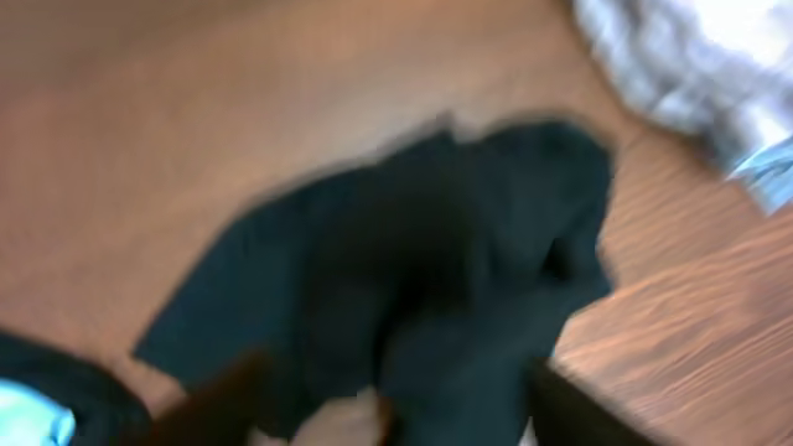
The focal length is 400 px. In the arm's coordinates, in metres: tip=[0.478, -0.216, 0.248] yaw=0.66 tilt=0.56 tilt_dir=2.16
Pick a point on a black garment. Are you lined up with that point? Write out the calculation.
Black garment: pixel (405, 276)
Going straight down, the gripper lands at: (383, 294)
Error right in the image ≈ 0.019 m
Error up in the image ≈ 0.014 m
Image right, in the arm's axes = (cos(yaw), sin(yaw)) = (cos(0.66), sin(0.66)) = (0.790, 0.613)
Image up, in the arm's axes = (-sin(yaw), cos(yaw)) = (-0.613, 0.790)
Move = error right · image right + error up · image up = 0.019 · (0.790, 0.613) + 0.014 · (-0.613, 0.790) = (0.006, 0.023) m
New position = tip + move = (0.478, -0.216) + (0.006, 0.023) = (0.484, -0.193) m
Distance to move = √(0.006² + 0.023²) = 0.024 m
Lined up (within 0.02 m)? 0.024 ≥ 0.02, so no
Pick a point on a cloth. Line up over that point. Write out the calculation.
Cloth: pixel (695, 55)
Going straight down, the gripper lands at: (383, 294)
Error right in the image ≈ 0.232 m
Error up in the image ≈ 0.183 m
Image right, in the arm's axes = (cos(yaw), sin(yaw)) = (cos(0.66), sin(0.66)) = (0.790, 0.613)
Image up, in the arm's axes = (-sin(yaw), cos(yaw)) = (-0.613, 0.790)
Move = error right · image right + error up · image up = 0.232 · (0.790, 0.613) + 0.183 · (-0.613, 0.790) = (0.071, 0.287) m
New position = tip + move = (0.478, -0.216) + (0.071, 0.287) = (0.549, 0.071) m
Distance to move = √(0.071² + 0.287²) = 0.296 m
Lined up before the move (within 0.02 m)? 0.296 ≥ 0.02, so no
